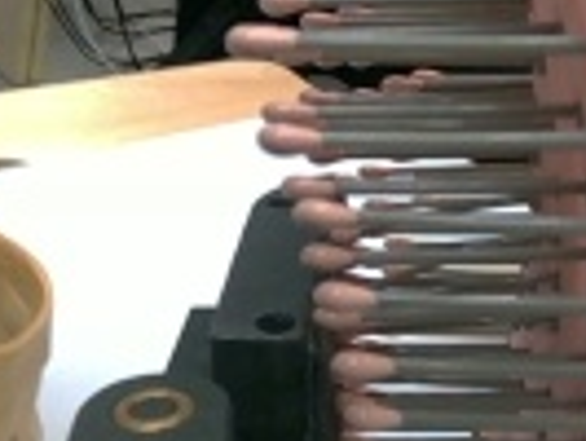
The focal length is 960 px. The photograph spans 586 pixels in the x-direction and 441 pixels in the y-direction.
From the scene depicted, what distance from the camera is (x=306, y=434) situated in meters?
0.083

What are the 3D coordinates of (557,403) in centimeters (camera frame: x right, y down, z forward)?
(2.3, 1.6, 8.0)

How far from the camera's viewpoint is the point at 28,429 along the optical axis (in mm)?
290

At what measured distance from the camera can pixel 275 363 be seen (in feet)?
0.266

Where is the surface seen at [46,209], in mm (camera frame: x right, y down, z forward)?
(-111, -5, 446)

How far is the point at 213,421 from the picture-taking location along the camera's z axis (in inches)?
2.91

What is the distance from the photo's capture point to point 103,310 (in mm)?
398

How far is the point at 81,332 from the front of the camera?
0.384 m

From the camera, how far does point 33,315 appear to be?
0.286 meters

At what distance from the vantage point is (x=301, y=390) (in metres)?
0.082

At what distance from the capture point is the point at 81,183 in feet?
1.546
